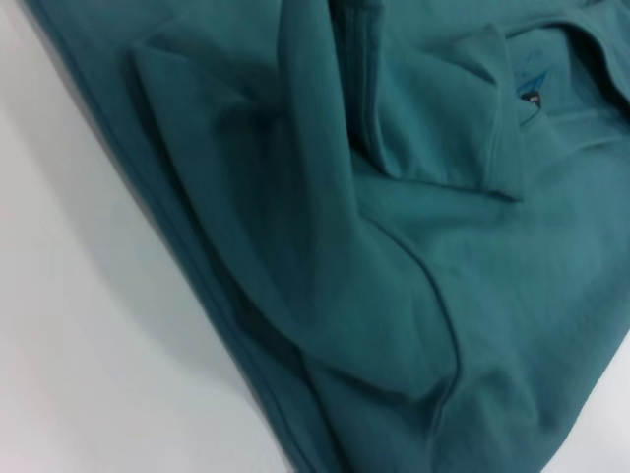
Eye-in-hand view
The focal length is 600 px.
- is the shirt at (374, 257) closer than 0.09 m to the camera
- nope
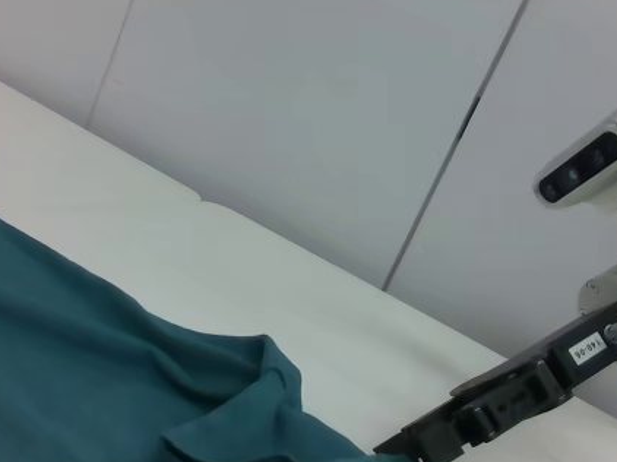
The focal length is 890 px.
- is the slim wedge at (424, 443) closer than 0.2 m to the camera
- nope
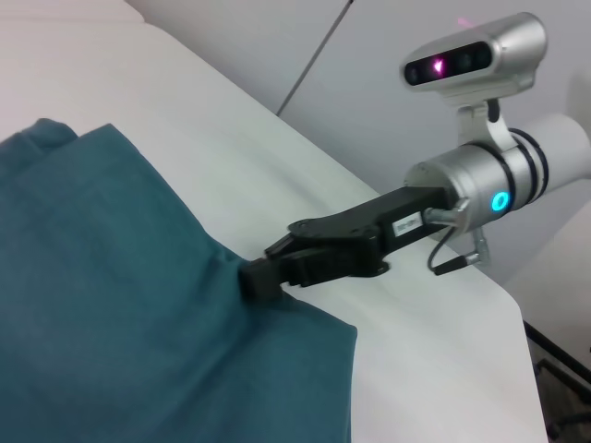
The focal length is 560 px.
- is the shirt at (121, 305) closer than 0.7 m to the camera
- yep
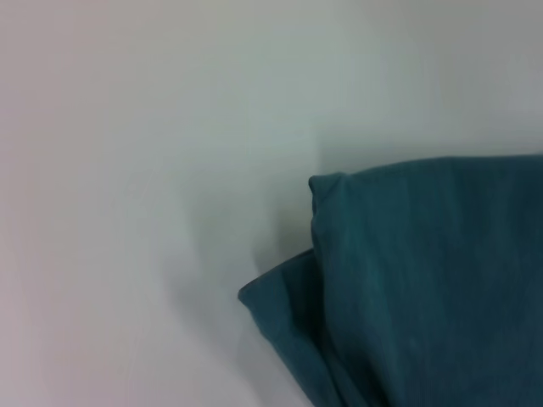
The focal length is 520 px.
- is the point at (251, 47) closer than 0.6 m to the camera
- yep
